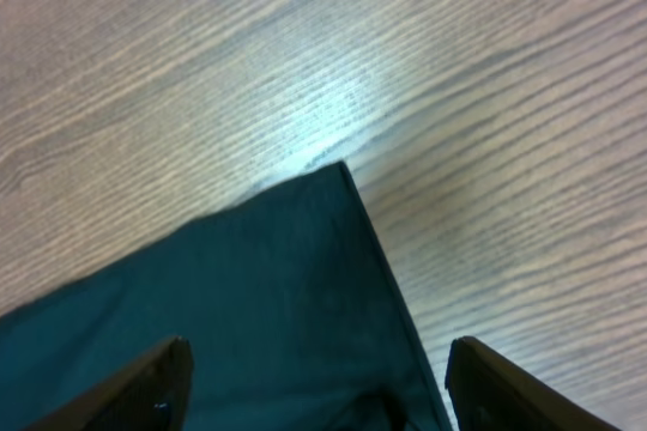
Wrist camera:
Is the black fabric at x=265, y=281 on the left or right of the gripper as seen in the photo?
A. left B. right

A

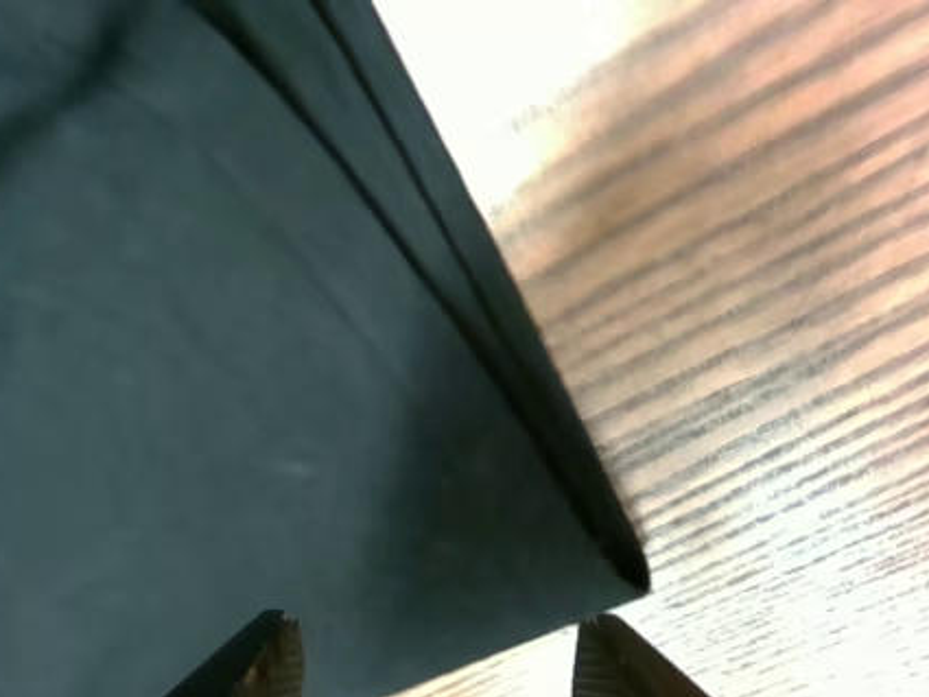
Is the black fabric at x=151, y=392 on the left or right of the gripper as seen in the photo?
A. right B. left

B

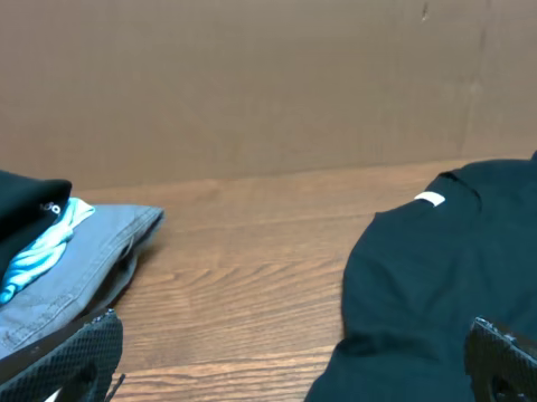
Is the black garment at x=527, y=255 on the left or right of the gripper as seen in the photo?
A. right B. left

A

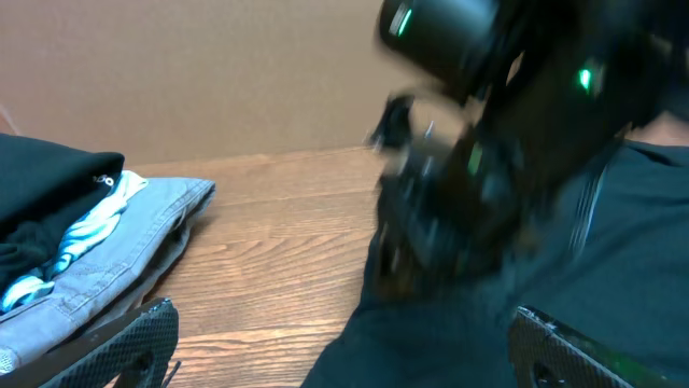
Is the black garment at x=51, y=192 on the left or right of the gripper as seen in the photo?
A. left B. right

A

